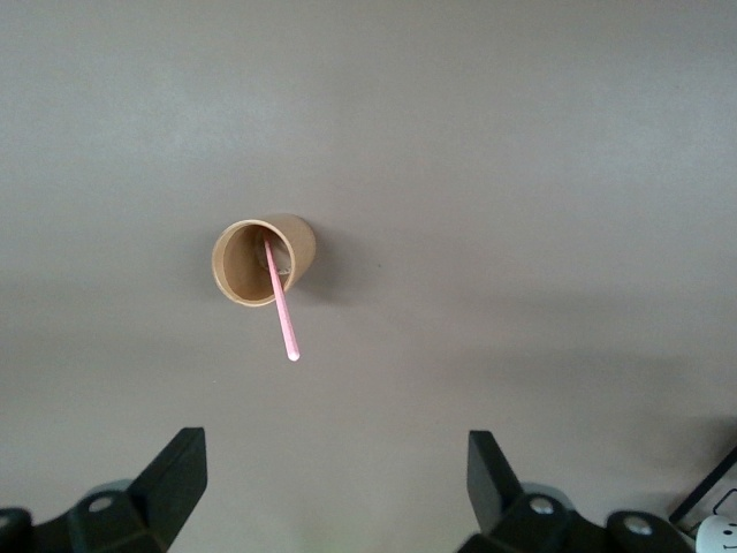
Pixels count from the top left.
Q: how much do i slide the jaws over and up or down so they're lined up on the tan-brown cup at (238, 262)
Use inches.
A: 4.9 to the left and 1.6 up
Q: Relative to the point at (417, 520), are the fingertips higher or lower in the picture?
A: higher
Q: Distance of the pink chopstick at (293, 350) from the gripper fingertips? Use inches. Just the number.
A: 8.5
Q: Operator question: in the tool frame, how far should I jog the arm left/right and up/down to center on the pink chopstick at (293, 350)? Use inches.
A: 2.1 to the left and 1.0 down
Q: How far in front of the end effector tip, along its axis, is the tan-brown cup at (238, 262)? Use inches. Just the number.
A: 12.1
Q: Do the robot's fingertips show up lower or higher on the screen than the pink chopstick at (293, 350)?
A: lower
